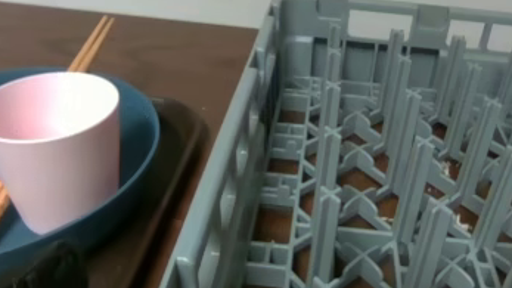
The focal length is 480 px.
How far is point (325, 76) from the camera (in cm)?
45.5
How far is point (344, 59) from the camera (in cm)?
47.1
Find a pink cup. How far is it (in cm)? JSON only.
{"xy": [46, 123], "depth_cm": 30.6}
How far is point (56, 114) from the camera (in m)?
0.307
